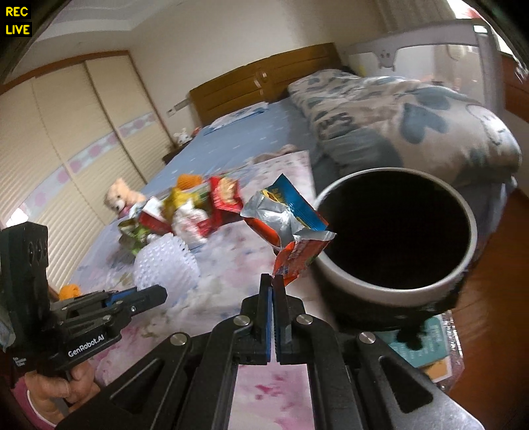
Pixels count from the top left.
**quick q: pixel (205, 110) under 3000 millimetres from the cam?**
Yep.

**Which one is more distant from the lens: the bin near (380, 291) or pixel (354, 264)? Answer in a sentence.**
Pixel (354, 264) is more distant.

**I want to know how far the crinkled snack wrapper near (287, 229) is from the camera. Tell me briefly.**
Looks like 123 millimetres.

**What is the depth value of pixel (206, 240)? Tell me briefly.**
309 millimetres or so.

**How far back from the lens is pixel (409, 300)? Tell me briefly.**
Maybe 126 millimetres.

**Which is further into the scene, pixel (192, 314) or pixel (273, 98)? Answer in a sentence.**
I'd go with pixel (273, 98).

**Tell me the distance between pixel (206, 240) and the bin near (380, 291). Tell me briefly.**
About 255 millimetres apart.

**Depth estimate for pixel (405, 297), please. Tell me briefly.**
126 millimetres from the camera.

